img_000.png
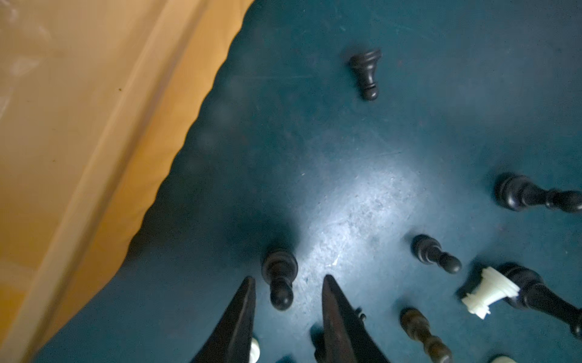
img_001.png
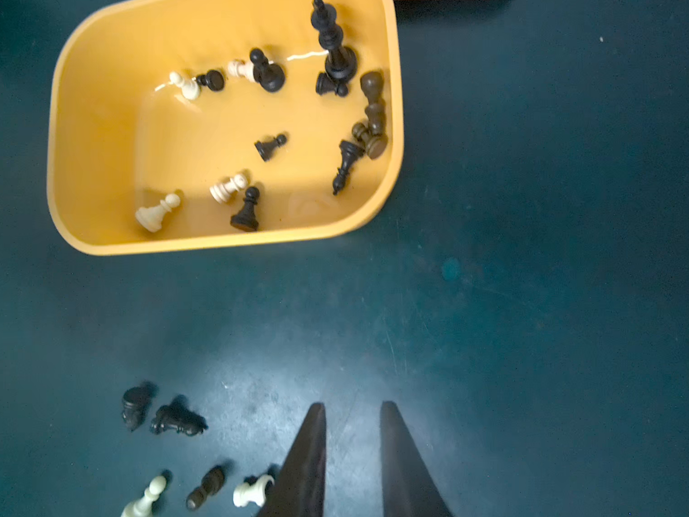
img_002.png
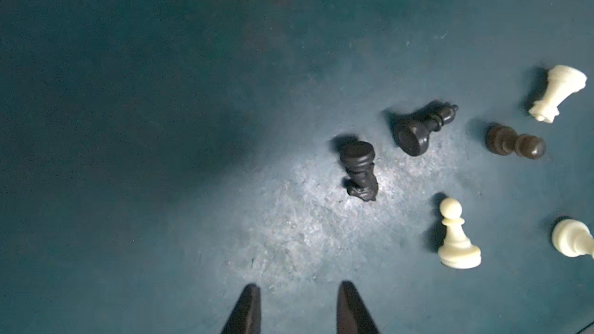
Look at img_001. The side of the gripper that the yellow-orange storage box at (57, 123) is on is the left.
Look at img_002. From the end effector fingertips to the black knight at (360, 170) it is 7 centimeters.
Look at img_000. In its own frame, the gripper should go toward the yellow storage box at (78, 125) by 11 centimeters to the left and 6 centimeters up.
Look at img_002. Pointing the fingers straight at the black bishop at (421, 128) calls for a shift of 6 centimeters to the right and 2 centimeters up.
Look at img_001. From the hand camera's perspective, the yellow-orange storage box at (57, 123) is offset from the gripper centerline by 7 centimeters up.
